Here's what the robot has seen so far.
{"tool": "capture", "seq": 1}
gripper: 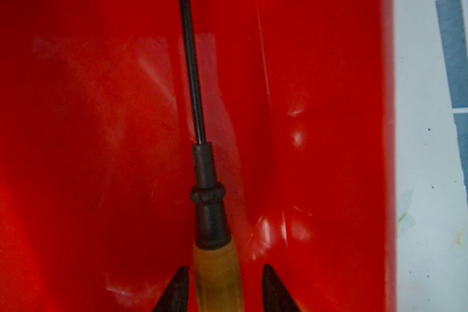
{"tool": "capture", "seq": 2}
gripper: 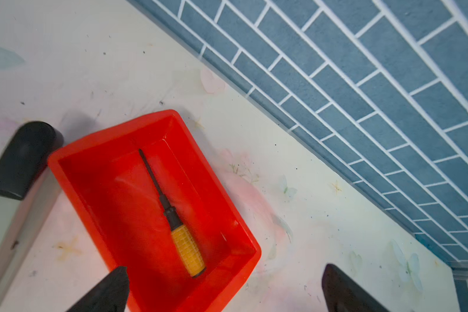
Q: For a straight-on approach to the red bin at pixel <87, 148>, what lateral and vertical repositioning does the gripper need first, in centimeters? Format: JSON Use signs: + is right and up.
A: {"right_cm": -13.3, "up_cm": 0.5}
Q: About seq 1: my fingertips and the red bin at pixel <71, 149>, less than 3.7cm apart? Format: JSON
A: {"value": false}
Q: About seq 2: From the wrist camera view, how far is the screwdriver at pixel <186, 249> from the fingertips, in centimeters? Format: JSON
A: {"value_cm": 15.2}
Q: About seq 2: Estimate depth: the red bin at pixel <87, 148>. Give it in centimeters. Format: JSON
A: {"value_cm": 19.3}
